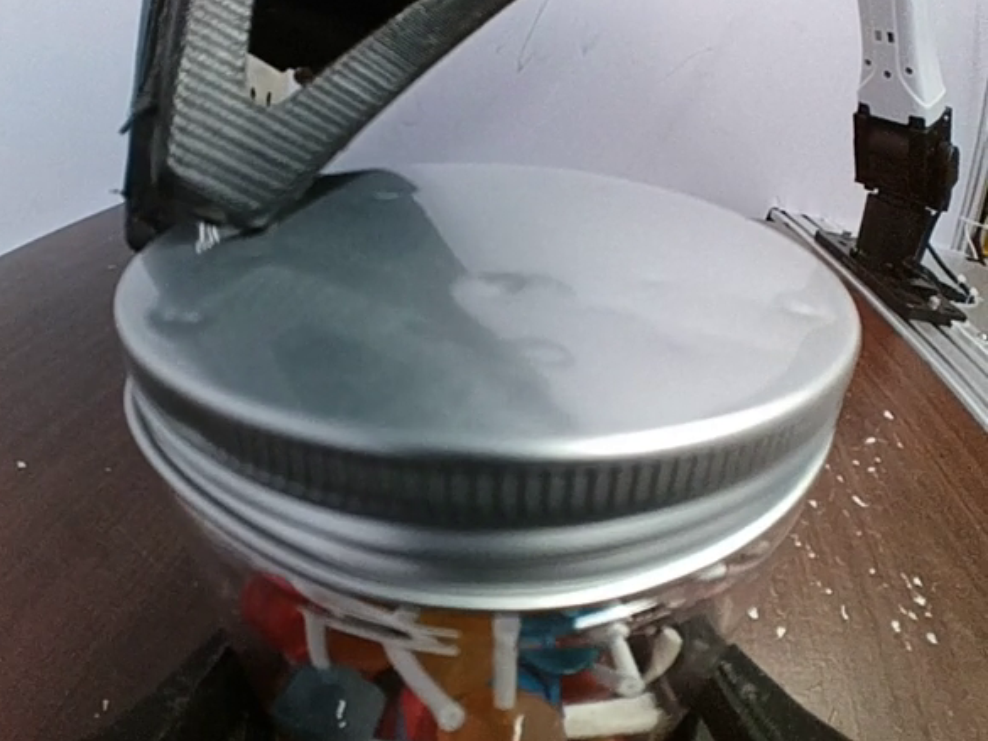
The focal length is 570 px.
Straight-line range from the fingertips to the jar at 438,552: 6 centimetres.
